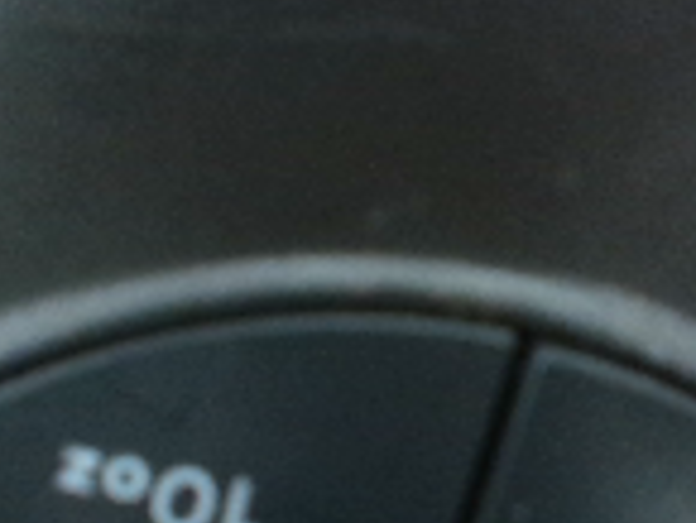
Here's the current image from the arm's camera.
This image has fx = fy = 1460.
Prompt: What distance is the surface at (535, 112) from the camera at? (in metres)
Response: 0.058

Prompt: Length of the straight line joining the surface at (108, 247) and the surface at (276, 223)? (in metres)
Response: 0.007

Prompt: From where this photo was taken, how far away is the surface at (266, 448)? (in metres)
Response: 0.060

Prompt: Looking at this photo, what's the depth of the surface at (492, 251)? (in metres)
Response: 0.059

Prompt: What's the distance from my viewpoint to the surface at (276, 223)? (in metres)
Response: 0.058

Prompt: How far does the camera sit from the surface at (612, 271)? (in metres)
Response: 0.060

